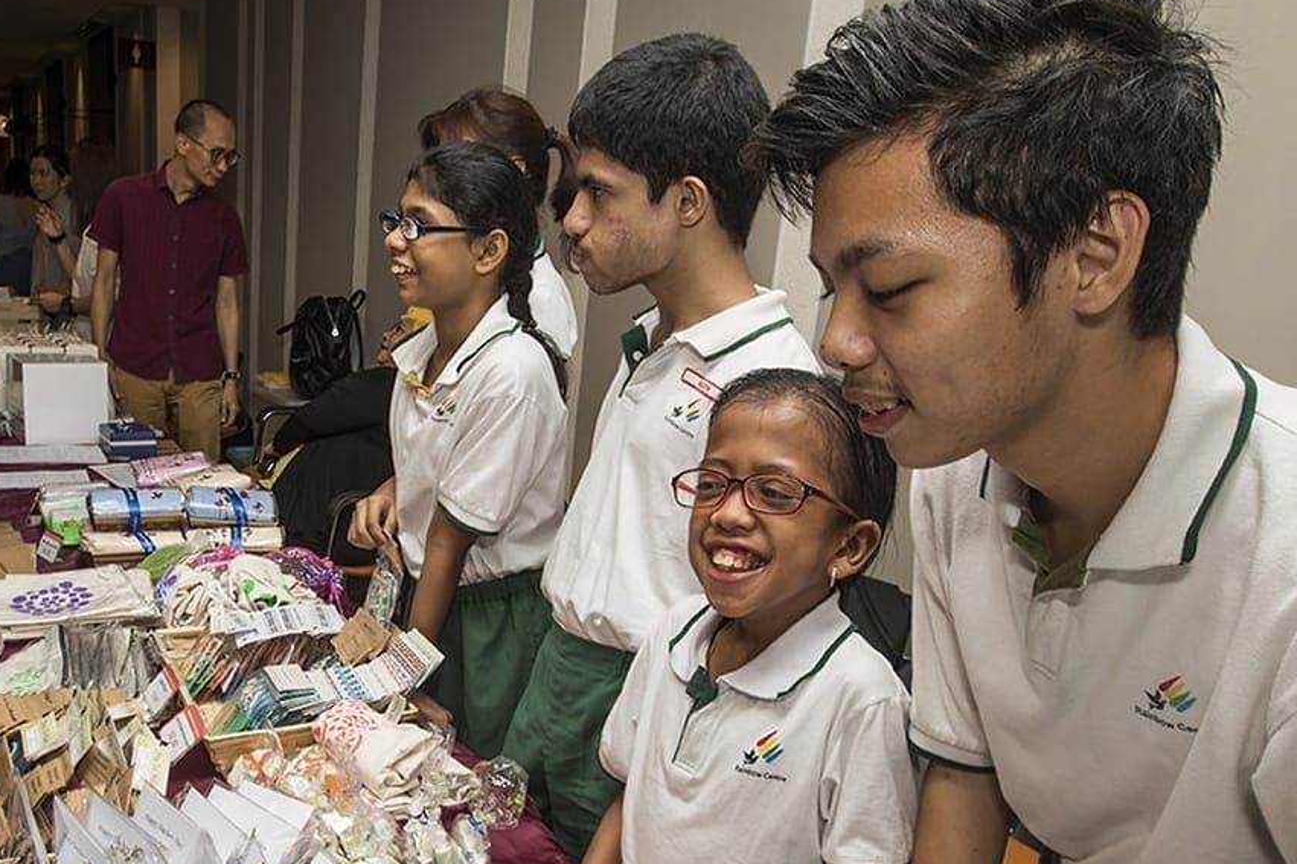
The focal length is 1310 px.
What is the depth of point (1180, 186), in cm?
76.1
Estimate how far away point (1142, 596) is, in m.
0.831
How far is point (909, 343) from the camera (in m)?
0.789
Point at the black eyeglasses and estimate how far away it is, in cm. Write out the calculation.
Pixel: (752, 491)
Edge pixels: (675, 485), (855, 511)
Apparent span = √((855 − 675)² + (511 − 485)²) = 182 px
Actual span ≈ 14.7 cm
Depth = focal length × actual span / apparent span = 1310 × 14.7 / 182 = 105.8 cm
